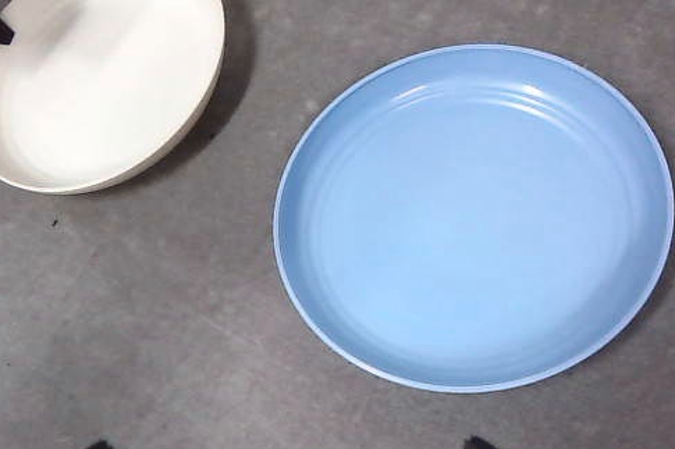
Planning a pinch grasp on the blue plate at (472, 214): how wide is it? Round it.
20 cm
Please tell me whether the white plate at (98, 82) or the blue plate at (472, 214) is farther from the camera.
The white plate is the more distant one.
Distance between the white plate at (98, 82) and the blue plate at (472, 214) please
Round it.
Close to 28 cm.
